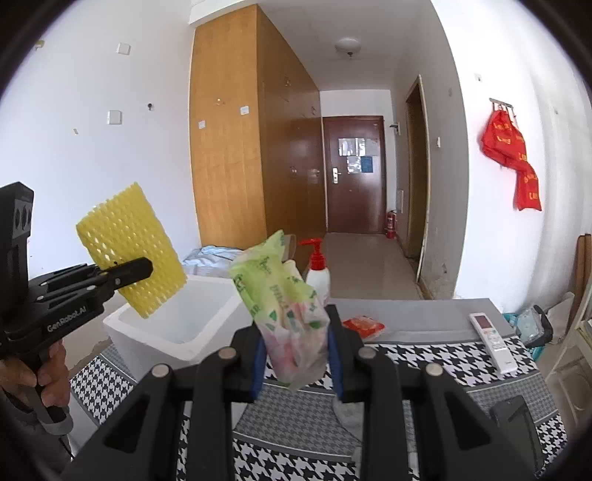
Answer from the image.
**Question:** Okay, the open white foam box at (174, 322) versus the green plastic tissue pack at (283, 303): which one's closer to the camera? Tell me briefly.
**Answer:** the green plastic tissue pack

**Question:** what depth is the spot at pixel (343, 110) at
Tell me briefly.
**Answer:** It's roughly 3.2 m from the lens.

**Question:** the camera and the spot at pixel (357, 225) less than 5 m apart? (Y/N)
**Answer:** Y

**Question:** Where along the depth axis is the spot at pixel (198, 132), counting from the camera? Tell me briefly.
**Answer:** Estimated at 1.4 m.

**Question:** What distance is there between the open white foam box at (174, 322) and the spot at pixel (303, 120)? Tell me briefly.
**Answer:** ~2.6 m

**Question:** Compared to the spot at pixel (444, 168), how much farther from the lens is the spot at pixel (194, 250)? Tell me briefly.
**Answer:** 0.3 m.

**Question:** how far is it the green plastic tissue pack at (283, 303) to the spot at pixel (343, 110)
Tell me briefly.
**Answer:** About 4.0 m, straight-line.

**Question:** what depth is the spot at pixel (303, 120) at
Tell me briefly.
**Answer:** Around 2.3 m.

